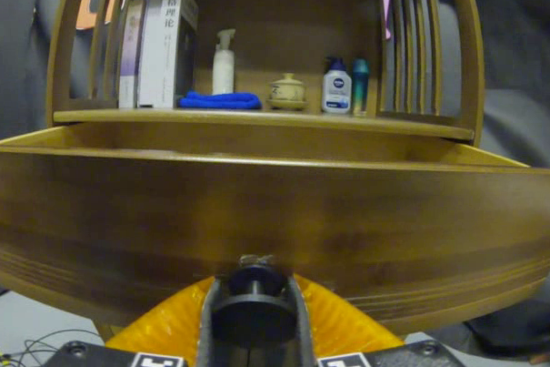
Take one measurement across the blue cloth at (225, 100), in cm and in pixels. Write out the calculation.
Physical span ~ 13.9 cm
Edges: (181, 99), (259, 101)
Apparent span = sqrt((259 - 181)**2 + (101 - 99)**2) = 78 px
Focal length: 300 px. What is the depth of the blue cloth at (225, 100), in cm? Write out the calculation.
Depth = focal length * physical span / apparent span = 300 * 13.9 / 78 = 53.5 cm
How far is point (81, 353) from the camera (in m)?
0.06
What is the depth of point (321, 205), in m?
0.14
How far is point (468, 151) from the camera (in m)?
0.28
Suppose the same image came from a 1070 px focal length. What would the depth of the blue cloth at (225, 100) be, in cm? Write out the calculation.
Depth = focal length * physical span / apparent span = 1070 * 13.9 / 78 = 190.7 cm
